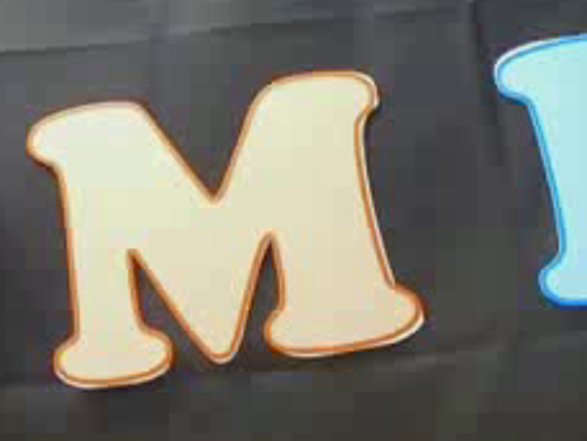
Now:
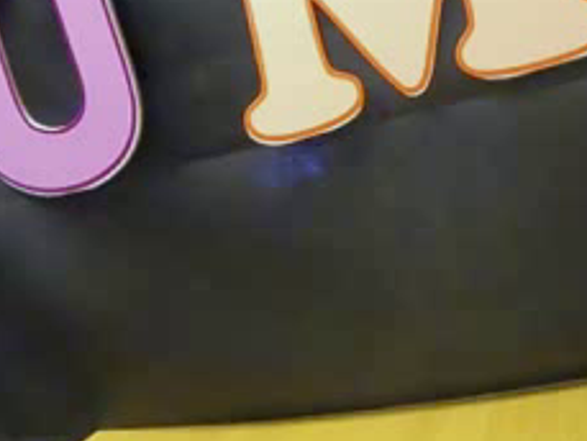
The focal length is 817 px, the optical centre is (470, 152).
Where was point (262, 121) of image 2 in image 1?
[71, 363]
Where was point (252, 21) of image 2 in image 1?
[73, 265]
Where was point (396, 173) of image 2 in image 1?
[194, 429]
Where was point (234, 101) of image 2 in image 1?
[46, 338]
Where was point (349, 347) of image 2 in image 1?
out of view
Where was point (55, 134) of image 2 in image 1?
out of view
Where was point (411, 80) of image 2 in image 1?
[219, 347]
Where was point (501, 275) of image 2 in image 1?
out of view
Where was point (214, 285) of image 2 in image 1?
out of view
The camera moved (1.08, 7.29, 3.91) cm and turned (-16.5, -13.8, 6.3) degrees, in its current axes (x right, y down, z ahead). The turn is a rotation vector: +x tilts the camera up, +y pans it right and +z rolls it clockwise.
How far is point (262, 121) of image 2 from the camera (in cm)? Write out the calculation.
In image 1: (71, 363)
Lens distortion: too large to triangulate
Depth ~ 74.1 cm
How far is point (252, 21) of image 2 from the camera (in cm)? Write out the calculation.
In image 1: (73, 265)
Lens distortion: too large to triangulate
Depth ~ 73.0 cm
